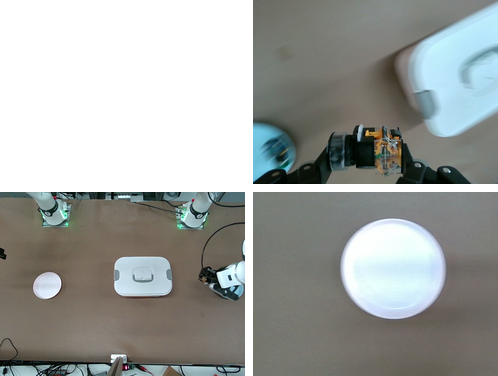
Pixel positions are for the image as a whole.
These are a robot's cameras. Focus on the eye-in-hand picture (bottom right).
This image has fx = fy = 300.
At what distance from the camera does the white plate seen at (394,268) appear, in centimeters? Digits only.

55.6

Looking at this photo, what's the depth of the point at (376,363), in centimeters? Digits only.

60.8

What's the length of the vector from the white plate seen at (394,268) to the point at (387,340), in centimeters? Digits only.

14.7

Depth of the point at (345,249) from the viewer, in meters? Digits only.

0.547

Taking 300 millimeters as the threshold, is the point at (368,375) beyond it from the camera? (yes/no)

Yes

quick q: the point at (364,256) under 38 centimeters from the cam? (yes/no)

No

